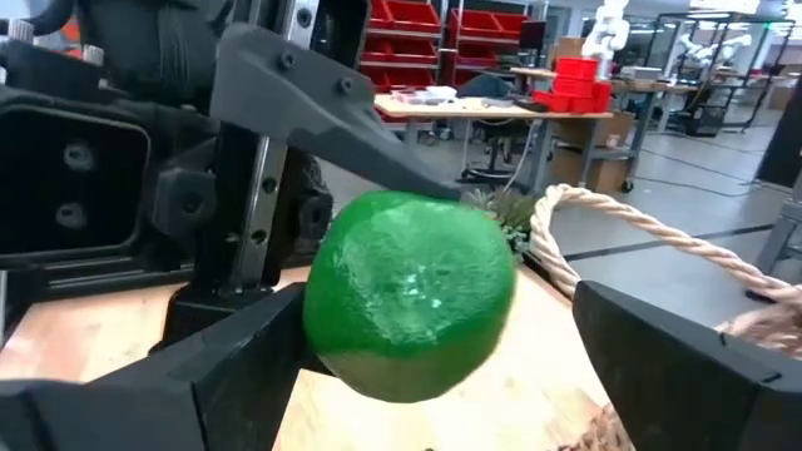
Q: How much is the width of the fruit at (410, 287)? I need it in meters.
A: approximately 0.043 m
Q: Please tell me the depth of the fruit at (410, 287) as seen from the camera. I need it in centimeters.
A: approximately 8.0 cm
